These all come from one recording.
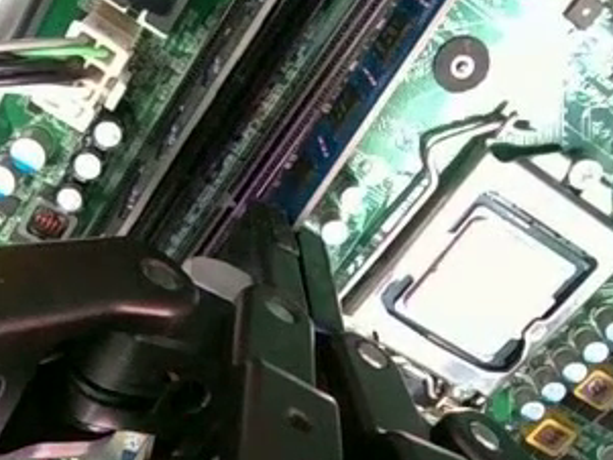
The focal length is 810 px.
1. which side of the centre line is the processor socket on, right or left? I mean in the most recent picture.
right
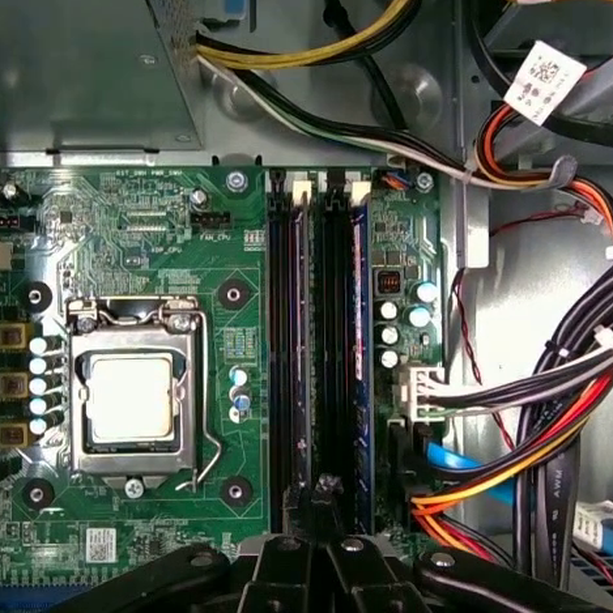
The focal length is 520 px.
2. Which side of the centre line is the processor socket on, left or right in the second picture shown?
left
